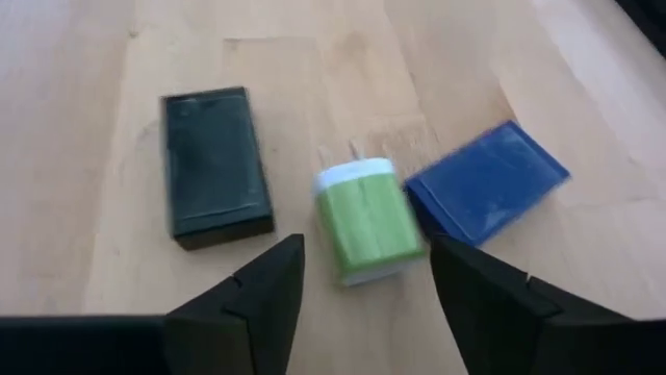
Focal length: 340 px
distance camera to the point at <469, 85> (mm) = 174
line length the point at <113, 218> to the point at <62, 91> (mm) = 71
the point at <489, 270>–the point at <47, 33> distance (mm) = 217
